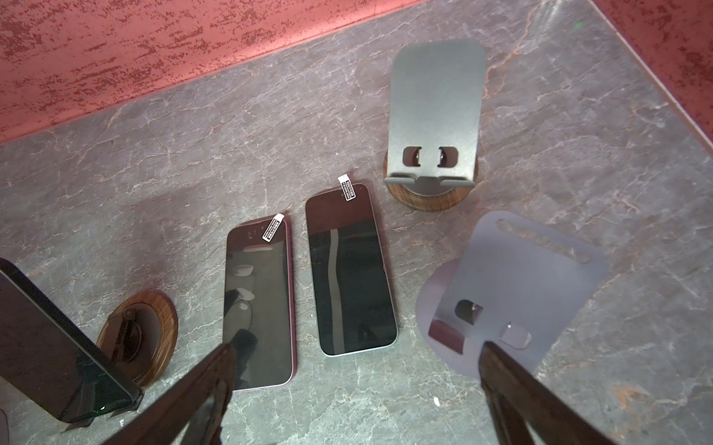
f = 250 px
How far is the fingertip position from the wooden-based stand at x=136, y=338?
roughly 27.6 cm
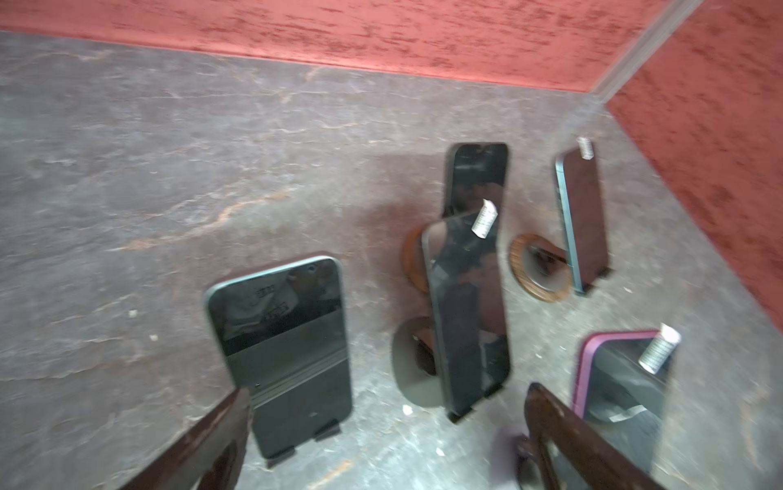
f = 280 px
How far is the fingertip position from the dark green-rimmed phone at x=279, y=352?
roughly 9.8 cm
